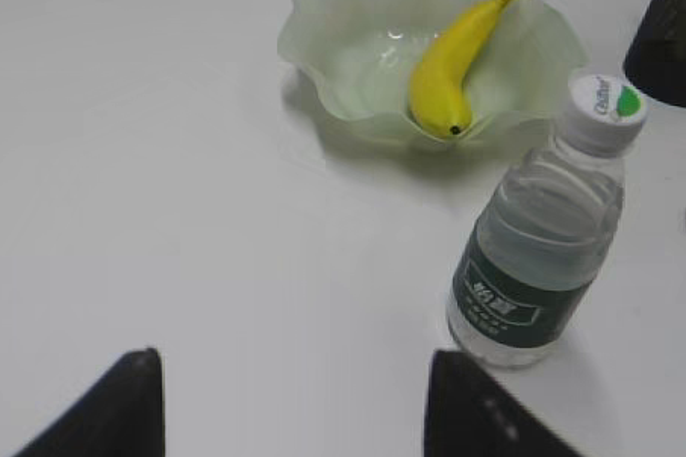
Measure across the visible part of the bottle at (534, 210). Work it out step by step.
Physical size ≈ 5.7 cm
Edges: (495, 187), (607, 253)
Size in pixels = √((607 − 495)² + (253 − 187)²) = 130 px
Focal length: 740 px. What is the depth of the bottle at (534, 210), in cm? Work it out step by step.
Distance from the camera = focal length × physical size ÷ size in pixels = 740 × 5.7 ÷ 130 = 32.4 cm
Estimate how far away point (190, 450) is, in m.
0.364
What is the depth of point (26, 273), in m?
0.433
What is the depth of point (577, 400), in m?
0.393
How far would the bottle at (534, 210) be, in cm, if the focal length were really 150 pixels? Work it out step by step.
Distance from the camera = focal length × physical size ÷ size in pixels = 150 × 5.7 ÷ 130 = 6.6 cm
